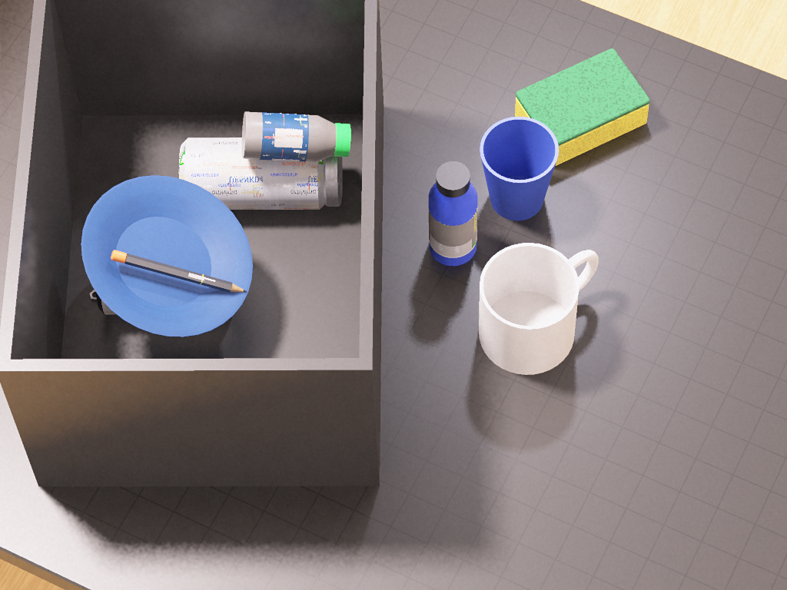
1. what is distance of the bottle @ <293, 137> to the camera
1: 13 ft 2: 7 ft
2
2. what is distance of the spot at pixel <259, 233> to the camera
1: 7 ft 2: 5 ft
1
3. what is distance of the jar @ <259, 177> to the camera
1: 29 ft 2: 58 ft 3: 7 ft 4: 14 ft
3
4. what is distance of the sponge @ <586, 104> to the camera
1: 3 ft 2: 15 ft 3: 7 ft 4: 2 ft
3
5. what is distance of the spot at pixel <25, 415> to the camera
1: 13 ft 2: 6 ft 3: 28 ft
2
